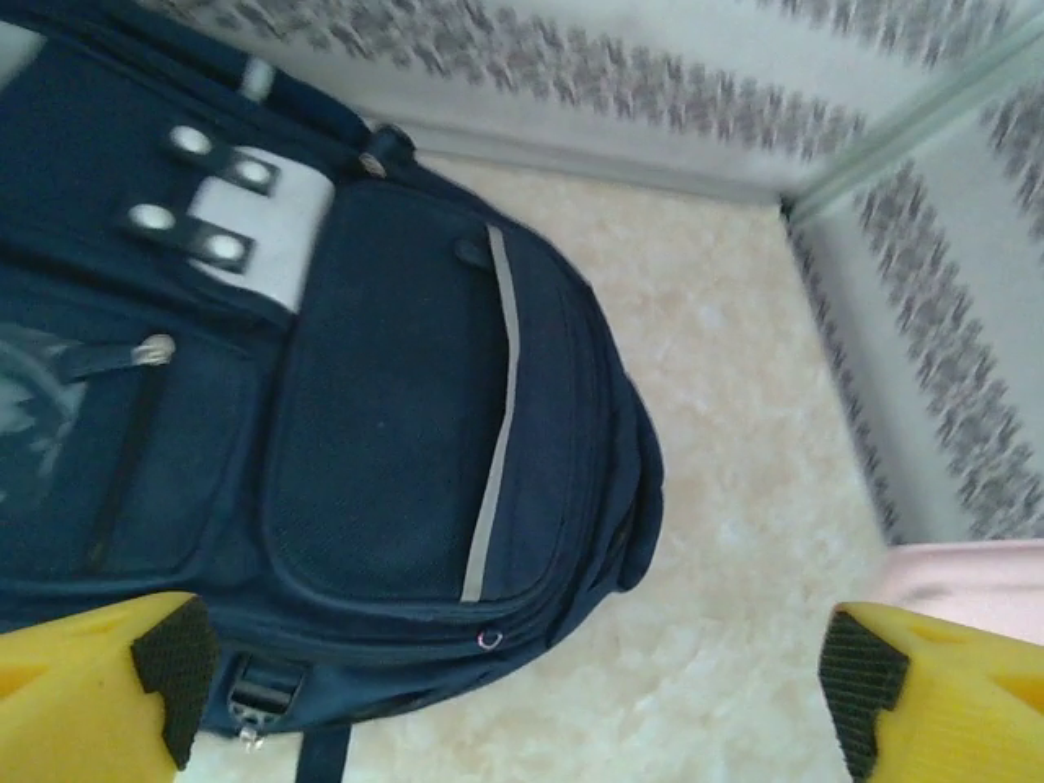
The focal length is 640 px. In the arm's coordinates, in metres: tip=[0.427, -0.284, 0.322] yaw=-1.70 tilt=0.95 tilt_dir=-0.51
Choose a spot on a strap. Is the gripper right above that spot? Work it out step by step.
Strap: at (323, 749)
Where the gripper would land: (273, 653)
Error right in the image: about 0.042 m
Error up in the image: about -0.047 m
Image right, in the arm's axes = (cos(yaw), sin(yaw)) = (cos(-1.70), sin(-1.70)) = (-0.129, -0.992)
Image up, in the arm's axes = (-sin(yaw), cos(yaw)) = (0.992, -0.129)
Move = error right * image right + error up * image up = 0.042 * (-0.129, -0.992) + (-0.047) * (0.992, -0.129) = (-0.052, -0.036) m
Target = tip + move = (0.427, -0.284) + (-0.052, -0.036) = (0.375, -0.320) m
Length of the move = sqrt((-0.052)^2 + (-0.036)^2) = 0.063 m
Lined up (within 0.02 m)? 0.063 >= 0.02, so no
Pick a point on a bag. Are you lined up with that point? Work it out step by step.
Bag: at (314, 395)
Where the gripper would land: (273, 653)
Error right in the image: about -0.002 m
Error up in the image: about 0.113 m
Image right, in the arm's axes = (cos(yaw), sin(yaw)) = (cos(-1.70), sin(-1.70)) = (-0.129, -0.992)
Image up, in the arm's axes = (-sin(yaw), cos(yaw)) = (0.992, -0.129)
Move = error right * image right + error up * image up = -0.002 * (-0.129, -0.992) + 0.113 * (0.992, -0.129) = (0.112, -0.013) m
Target = tip + move = (0.427, -0.284) + (0.112, -0.013) = (0.539, -0.297) m
Length of the move = sqrt(0.112^2 + (-0.013)^2) = 0.113 m
Lined up (within 0.02 m)? 0.113 >= 0.02, so no
